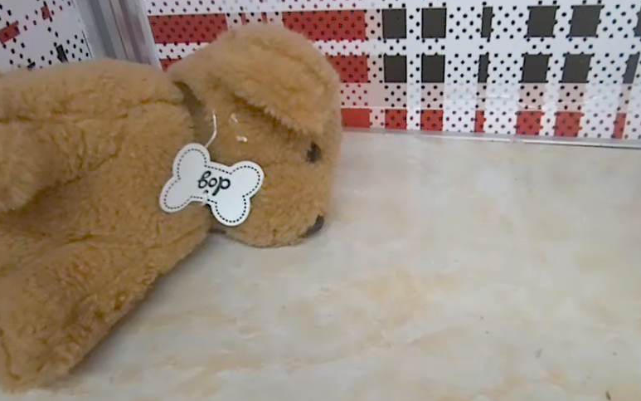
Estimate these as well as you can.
what depth is the spot at (424, 256) at
(Unit: mm) Roughly is fine.
about 324 mm
Depth to the spot at (123, 340), please. (Unit: mm) Roughly is fine.
about 292 mm
Camera-to-spot at (401, 339) range, in mm? Roughly is fine.
about 273 mm
Estimate the camera's range to the spot at (284, 242). (Unit: mm) Roughly is fine.
about 334 mm
What is the depth value of the spot at (403, 37), in mm? Roughly is fine.
about 453 mm
Checking: how far is the spot at (419, 4) from my camera right now, in mm? Roughly is fine.
about 437 mm
What's the camera depth reading for the spot at (73, 133), in mm? Roughly is fine.
about 252 mm
